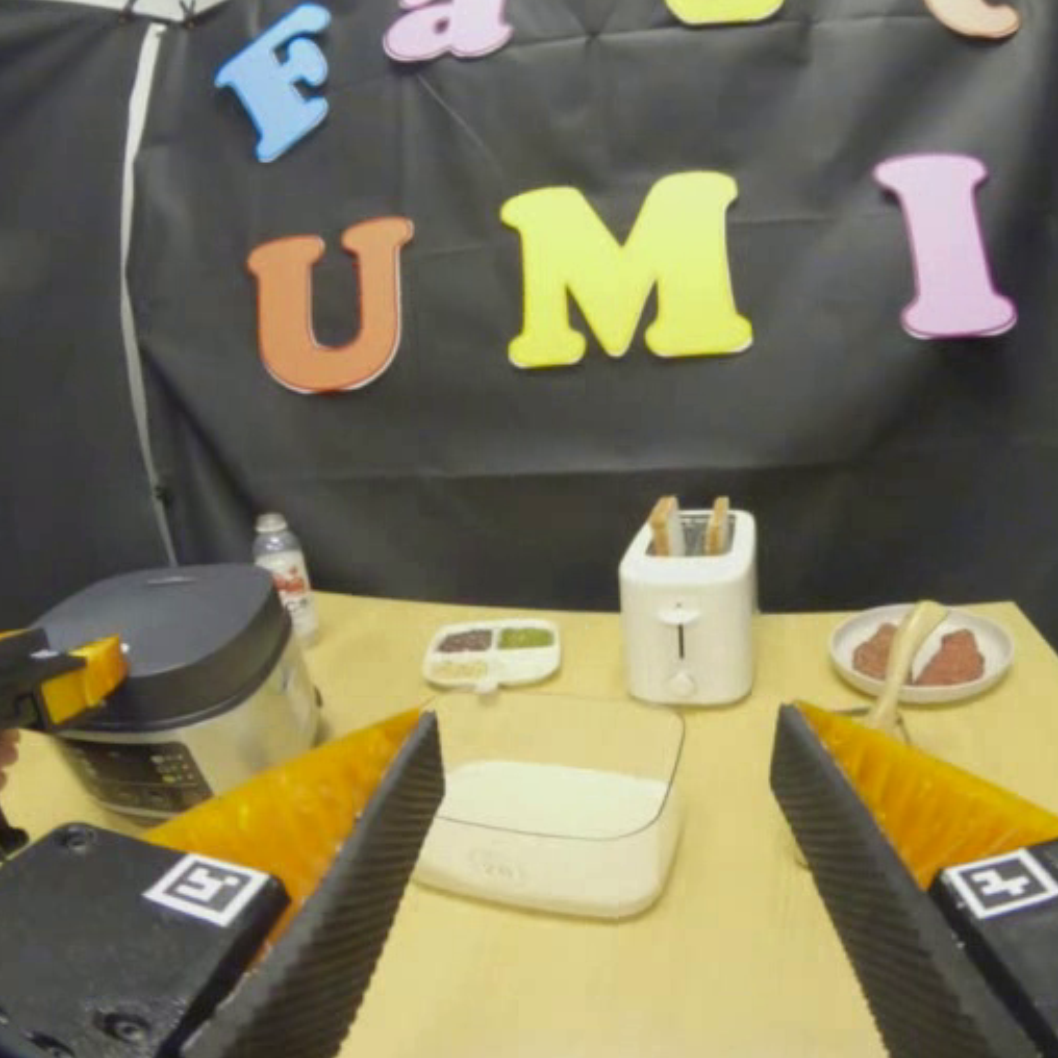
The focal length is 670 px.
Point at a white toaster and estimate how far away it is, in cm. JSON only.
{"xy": [688, 630], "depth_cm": 60.1}
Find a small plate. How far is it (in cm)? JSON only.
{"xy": [934, 665], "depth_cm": 61.1}
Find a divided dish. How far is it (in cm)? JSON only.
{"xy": [494, 652], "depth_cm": 75.8}
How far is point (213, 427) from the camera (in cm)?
105.8
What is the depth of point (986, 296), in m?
0.80
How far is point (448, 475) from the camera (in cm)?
101.9
